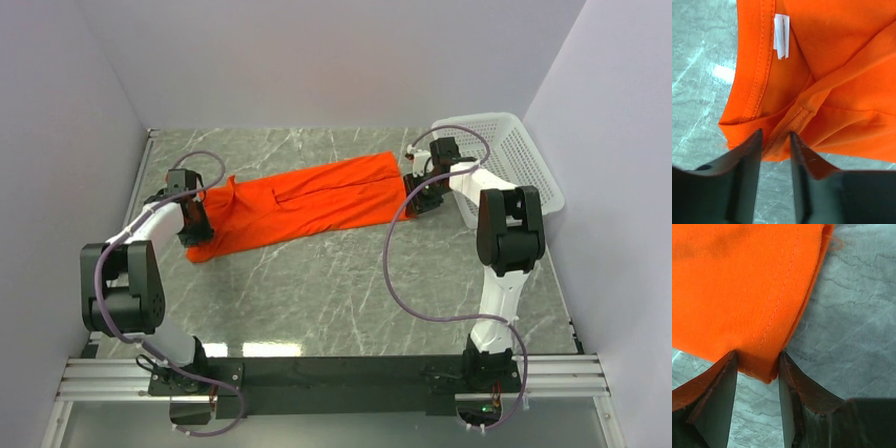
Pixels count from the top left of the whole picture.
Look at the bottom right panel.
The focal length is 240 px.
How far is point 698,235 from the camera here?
12.3 centimetres

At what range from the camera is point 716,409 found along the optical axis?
93mm

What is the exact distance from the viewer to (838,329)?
13.7 centimetres

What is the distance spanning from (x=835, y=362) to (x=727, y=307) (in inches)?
2.79

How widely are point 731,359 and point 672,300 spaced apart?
0.054 metres

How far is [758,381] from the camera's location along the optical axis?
164 mm

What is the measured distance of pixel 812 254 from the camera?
0.387 feet

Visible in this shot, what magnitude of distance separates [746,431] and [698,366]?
63 millimetres

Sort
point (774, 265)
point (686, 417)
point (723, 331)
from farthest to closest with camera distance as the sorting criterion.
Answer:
point (723, 331), point (774, 265), point (686, 417)

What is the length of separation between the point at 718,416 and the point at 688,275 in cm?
8.3

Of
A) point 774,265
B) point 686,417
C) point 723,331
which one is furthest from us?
point 723,331

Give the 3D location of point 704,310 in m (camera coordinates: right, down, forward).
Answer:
(-0.048, -0.016, 0.143)

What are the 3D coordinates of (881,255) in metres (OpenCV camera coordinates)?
(0.046, -0.038, 0.117)

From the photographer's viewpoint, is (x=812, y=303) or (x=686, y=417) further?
(x=812, y=303)

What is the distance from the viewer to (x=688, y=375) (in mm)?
173

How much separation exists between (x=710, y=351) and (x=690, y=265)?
2.12 inches

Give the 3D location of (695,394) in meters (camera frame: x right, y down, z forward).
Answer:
(-0.030, 0.020, 0.082)

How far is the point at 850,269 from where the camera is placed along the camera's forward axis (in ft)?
0.402

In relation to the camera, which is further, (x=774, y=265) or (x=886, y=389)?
(x=886, y=389)

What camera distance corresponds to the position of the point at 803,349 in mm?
147

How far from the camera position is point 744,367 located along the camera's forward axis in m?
0.151

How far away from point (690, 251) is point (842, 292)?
0.085 m
